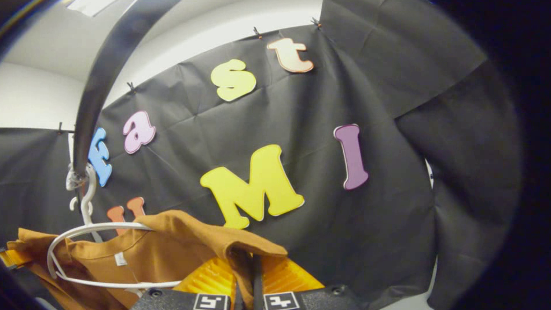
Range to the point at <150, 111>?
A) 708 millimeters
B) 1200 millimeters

A

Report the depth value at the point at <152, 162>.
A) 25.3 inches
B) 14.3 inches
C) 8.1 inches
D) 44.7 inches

A

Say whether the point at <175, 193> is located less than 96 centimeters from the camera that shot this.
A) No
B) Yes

B

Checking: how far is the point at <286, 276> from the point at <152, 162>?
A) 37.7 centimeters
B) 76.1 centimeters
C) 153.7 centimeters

B

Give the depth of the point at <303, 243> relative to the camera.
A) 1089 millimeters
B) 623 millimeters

B

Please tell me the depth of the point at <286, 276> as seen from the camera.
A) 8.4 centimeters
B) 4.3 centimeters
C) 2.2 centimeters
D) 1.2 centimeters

A

